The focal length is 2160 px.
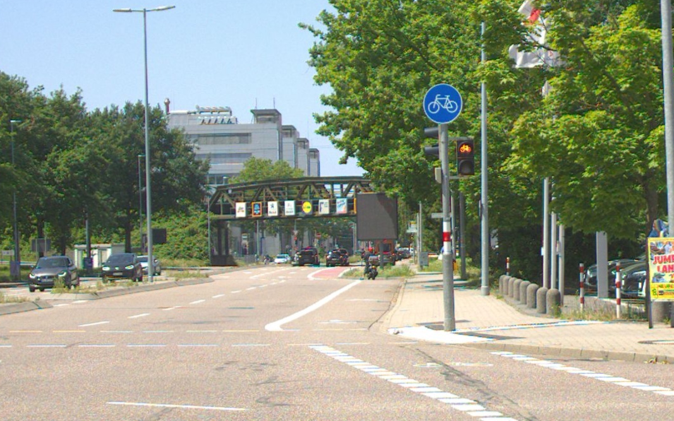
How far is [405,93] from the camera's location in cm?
6402

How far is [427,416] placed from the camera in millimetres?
16872

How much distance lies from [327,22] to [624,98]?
33.7 m

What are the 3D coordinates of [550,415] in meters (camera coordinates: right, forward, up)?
(1.67, 16.88, -1.60)

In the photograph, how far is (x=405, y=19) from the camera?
65.7 metres

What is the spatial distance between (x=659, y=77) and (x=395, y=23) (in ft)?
114

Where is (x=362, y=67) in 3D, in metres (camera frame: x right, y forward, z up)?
(0.95, 78.83, 5.16)

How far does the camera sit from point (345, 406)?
59.3 ft

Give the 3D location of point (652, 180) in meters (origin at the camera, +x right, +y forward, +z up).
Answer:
(5.08, 34.72, 0.47)

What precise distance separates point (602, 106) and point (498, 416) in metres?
19.6

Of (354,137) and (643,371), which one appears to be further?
(354,137)

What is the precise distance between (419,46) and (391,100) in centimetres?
241

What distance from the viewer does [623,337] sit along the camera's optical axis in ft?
89.8

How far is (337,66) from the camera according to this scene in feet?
226

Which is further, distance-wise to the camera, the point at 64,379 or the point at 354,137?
the point at 354,137

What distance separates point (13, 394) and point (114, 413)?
248 centimetres

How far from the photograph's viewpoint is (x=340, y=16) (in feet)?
219

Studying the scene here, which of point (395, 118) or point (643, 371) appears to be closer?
point (643, 371)

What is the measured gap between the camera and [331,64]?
79.3 m

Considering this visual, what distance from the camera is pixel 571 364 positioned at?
23743 mm

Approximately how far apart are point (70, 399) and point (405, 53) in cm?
4771
